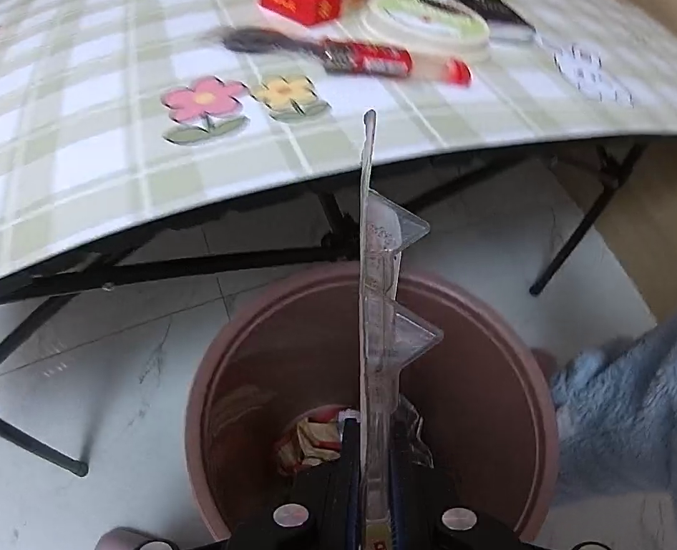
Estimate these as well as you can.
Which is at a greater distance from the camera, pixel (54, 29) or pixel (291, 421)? Pixel (291, 421)
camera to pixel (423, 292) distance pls ~345 mm
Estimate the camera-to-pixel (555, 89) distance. ~250 mm
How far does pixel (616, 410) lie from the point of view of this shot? ~338 mm
